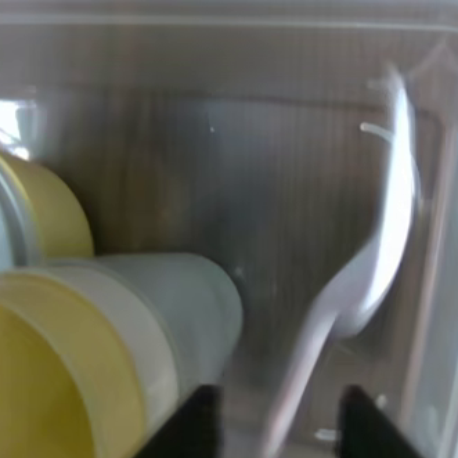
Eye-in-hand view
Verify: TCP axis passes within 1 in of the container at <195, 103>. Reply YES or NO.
NO
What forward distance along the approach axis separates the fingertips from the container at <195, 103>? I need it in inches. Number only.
6
